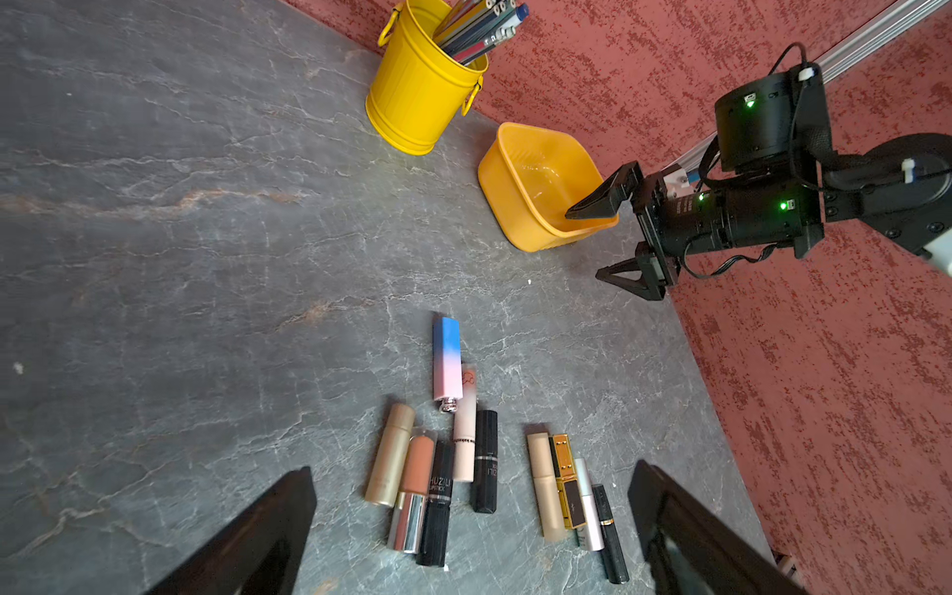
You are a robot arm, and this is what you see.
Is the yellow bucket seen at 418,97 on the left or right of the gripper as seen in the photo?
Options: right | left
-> left
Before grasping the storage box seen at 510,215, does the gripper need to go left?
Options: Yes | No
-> No
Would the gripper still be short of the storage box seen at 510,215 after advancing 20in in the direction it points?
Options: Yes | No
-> No
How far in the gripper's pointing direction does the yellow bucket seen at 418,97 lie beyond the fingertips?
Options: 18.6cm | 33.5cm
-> 33.5cm
